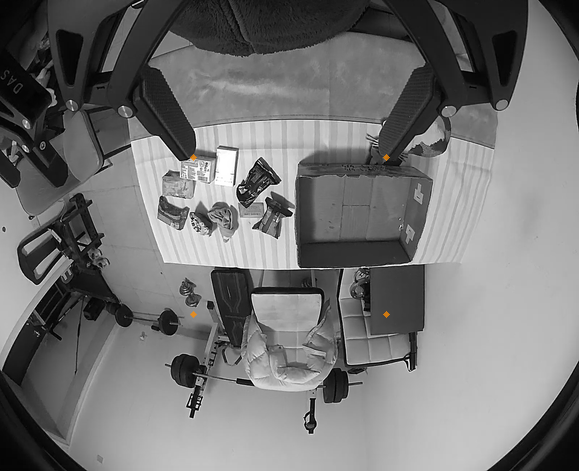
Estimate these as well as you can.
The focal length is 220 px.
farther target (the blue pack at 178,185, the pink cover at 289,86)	the blue pack
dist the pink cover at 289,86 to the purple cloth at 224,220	40 centimetres
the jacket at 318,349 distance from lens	123 centimetres
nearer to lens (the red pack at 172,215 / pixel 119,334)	the red pack at 172,215
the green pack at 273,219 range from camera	59 centimetres
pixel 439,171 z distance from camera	53 centimetres
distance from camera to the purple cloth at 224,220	61 centimetres
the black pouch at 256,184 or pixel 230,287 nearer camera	the black pouch at 256,184
